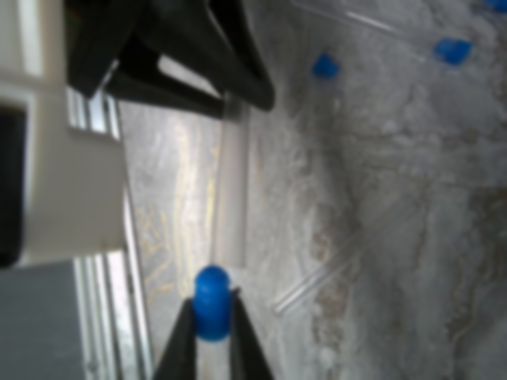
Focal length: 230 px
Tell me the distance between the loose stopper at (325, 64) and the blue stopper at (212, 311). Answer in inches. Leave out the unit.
8.8
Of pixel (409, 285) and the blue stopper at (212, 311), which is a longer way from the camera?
pixel (409, 285)
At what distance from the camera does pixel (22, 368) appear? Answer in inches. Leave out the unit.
10.1
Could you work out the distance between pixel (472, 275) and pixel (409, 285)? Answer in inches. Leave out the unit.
1.8
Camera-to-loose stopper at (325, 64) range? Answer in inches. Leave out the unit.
8.9
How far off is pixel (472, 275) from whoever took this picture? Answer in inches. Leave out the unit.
8.7
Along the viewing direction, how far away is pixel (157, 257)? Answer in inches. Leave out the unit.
9.8
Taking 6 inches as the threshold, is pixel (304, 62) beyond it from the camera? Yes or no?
yes
